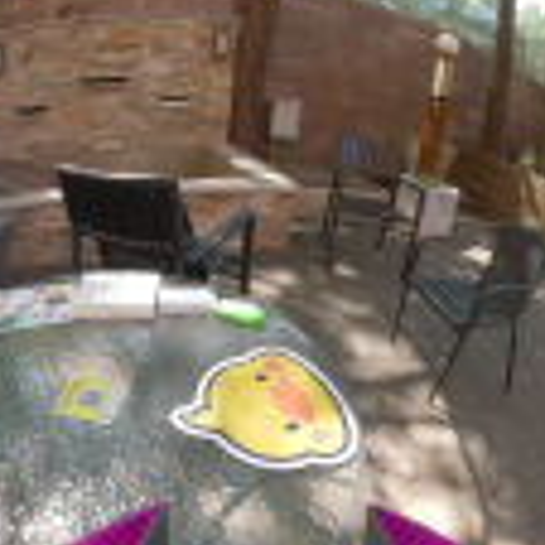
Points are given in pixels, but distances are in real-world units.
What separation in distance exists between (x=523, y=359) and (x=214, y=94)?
369.4cm

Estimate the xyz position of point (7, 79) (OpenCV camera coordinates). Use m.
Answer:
(-2.522, -2.061, 3.177)

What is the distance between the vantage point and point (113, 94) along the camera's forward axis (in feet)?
12.219

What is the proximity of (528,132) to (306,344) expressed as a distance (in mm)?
6838

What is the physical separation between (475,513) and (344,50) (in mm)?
4881

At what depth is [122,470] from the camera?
1.408ft

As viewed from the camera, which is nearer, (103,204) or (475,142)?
(103,204)

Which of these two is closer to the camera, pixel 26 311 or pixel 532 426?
pixel 26 311

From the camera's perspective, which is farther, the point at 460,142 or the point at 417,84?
the point at 460,142

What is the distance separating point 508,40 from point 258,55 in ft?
12.271

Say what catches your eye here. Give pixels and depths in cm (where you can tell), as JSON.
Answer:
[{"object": "brick wall", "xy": [122, 60], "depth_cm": 359.4}, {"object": "round glass counter", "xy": [16, 494]}]

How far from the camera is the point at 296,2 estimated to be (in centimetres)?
407.0

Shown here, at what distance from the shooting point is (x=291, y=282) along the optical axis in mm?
2553

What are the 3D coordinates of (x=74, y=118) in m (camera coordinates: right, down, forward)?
(-1.917, -1.630, 3.676)

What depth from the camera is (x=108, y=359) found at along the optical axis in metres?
0.609

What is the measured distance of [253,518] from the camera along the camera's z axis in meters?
0.396

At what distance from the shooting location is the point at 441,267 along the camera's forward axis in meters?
3.185

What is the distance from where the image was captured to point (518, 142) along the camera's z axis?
18.474 feet
